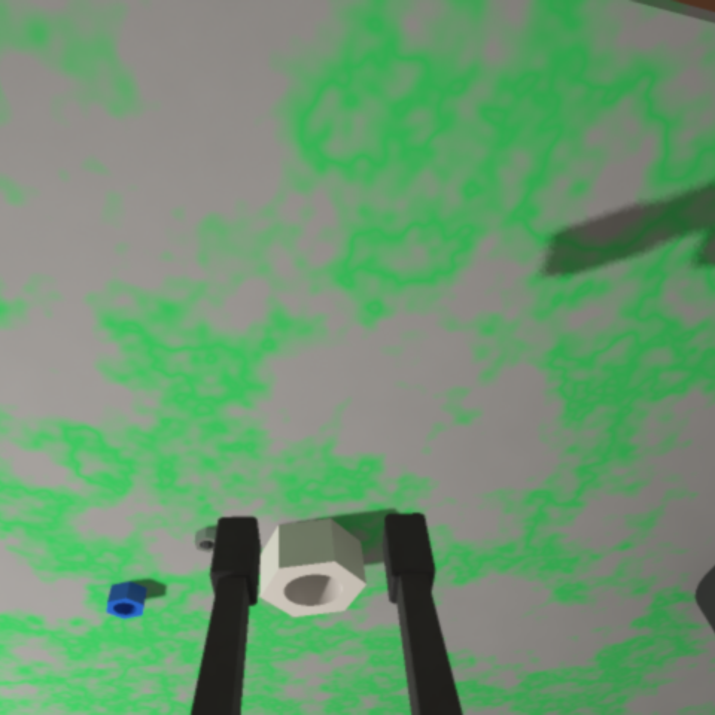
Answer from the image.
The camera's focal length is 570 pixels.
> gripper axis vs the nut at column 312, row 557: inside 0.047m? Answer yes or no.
No.
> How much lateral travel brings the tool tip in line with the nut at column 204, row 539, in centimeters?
4.6 left
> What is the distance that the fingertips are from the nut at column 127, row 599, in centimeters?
16.5
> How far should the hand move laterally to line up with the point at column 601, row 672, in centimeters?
17.6 right
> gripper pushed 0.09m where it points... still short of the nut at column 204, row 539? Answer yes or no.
No.
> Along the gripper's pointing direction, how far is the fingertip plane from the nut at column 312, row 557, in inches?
2.1
